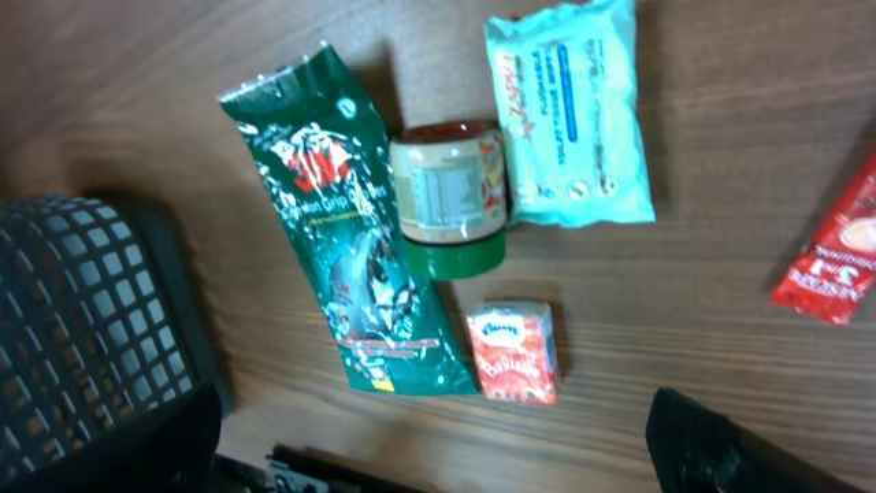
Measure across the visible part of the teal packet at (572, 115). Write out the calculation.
Real size ≈ 6.9 cm
Edge pixels: (500, 122), (633, 110)
Apparent size = √((633 − 500)² + (122 − 110)²) = 134 px
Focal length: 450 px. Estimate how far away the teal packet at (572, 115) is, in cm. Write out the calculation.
Depth = focal length × real size / apparent size = 450 × 6.9 / 134 = 23.2 cm
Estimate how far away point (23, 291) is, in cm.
38.1
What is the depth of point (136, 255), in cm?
46.8
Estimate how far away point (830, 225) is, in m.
0.214
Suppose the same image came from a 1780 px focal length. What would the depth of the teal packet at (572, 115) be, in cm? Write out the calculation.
Depth = focal length × real size / apparent size = 1780 × 6.9 / 134 = 91.7 cm
